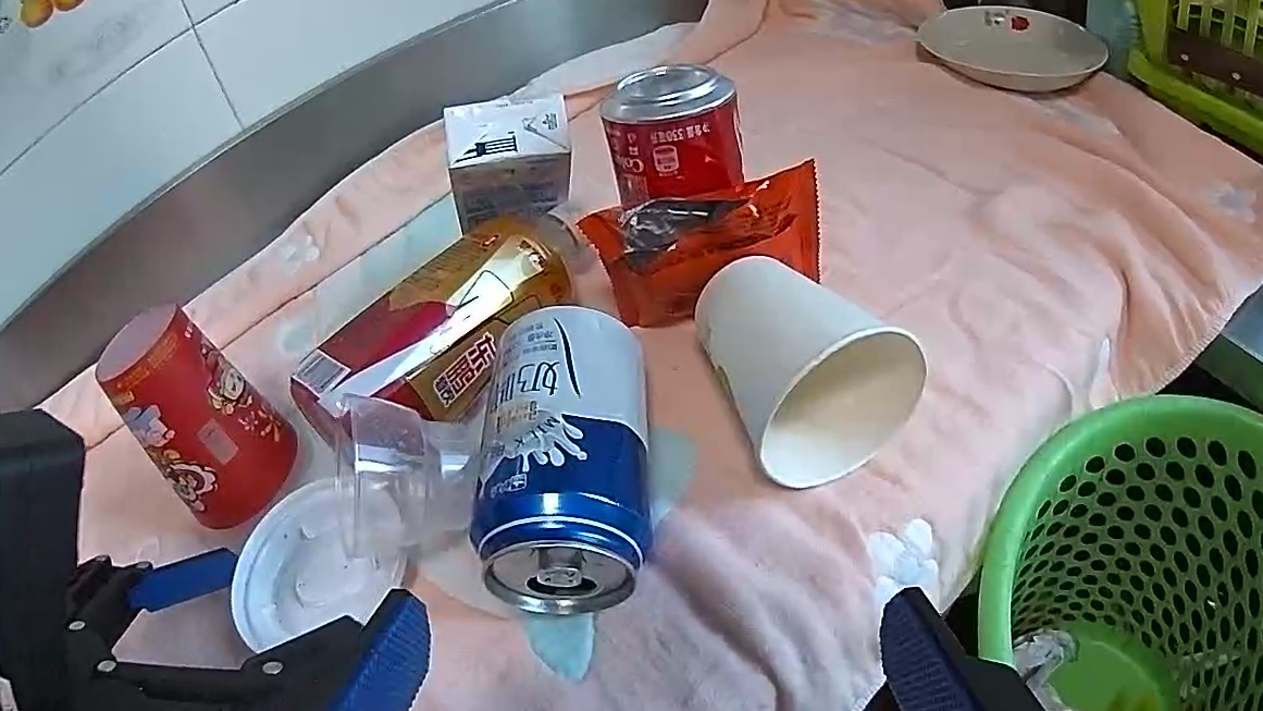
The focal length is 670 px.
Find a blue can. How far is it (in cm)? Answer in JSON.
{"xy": [564, 512], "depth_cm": 21.2}
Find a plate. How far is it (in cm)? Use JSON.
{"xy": [1017, 49], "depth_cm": 48.9}
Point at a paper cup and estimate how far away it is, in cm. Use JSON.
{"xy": [781, 334], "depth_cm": 24.1}
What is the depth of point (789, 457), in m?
0.27
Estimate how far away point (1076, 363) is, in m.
0.28
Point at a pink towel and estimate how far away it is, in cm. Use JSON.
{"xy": [1072, 246], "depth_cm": 31.9}
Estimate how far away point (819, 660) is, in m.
0.22
